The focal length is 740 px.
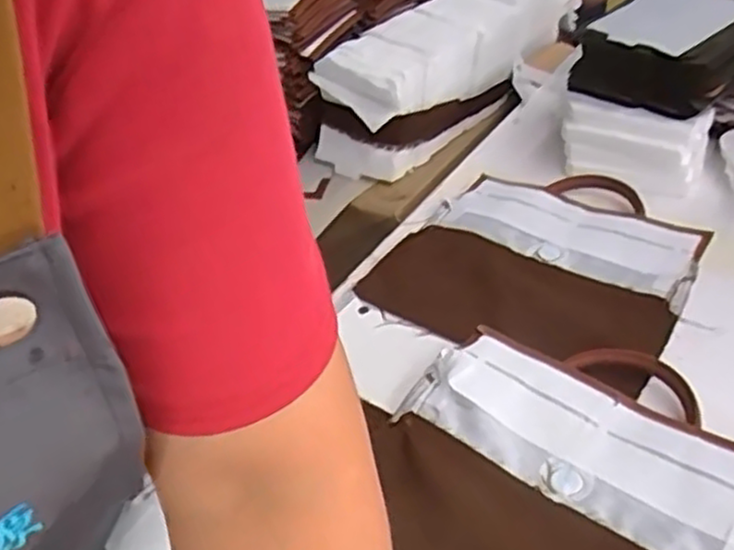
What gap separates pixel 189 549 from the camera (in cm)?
26.6

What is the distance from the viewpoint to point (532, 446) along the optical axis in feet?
1.610

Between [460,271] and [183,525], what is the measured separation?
1.453 ft

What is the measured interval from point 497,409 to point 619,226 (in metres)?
0.265

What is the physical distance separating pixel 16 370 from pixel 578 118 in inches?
27.17

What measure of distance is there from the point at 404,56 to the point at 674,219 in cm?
32.4

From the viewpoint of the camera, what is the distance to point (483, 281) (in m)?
0.658

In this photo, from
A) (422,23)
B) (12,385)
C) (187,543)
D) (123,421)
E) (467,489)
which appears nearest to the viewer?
(12,385)

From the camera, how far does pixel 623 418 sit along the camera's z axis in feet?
1.648

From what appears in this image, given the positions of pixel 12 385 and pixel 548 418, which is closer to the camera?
pixel 12 385

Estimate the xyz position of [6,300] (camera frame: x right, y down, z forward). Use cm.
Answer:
(-7.9, 0.6, 16.5)

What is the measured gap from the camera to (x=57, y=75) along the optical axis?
0.172 meters

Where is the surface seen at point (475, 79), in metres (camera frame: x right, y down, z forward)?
(0.129, -0.232, 0.875)

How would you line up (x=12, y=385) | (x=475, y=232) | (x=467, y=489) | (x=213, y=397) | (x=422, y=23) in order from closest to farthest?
(x=12, y=385)
(x=213, y=397)
(x=467, y=489)
(x=475, y=232)
(x=422, y=23)

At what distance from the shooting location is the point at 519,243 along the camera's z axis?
0.682 meters

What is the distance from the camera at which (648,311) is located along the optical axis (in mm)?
594

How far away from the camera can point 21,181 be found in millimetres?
167

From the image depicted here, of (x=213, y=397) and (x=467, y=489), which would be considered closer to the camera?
(x=213, y=397)

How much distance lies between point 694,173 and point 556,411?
0.375 metres

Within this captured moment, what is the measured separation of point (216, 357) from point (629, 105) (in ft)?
2.166

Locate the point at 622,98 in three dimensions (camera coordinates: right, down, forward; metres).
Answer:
(0.266, -0.184, 0.764)

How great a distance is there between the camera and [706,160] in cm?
78.1

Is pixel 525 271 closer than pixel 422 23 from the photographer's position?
Yes
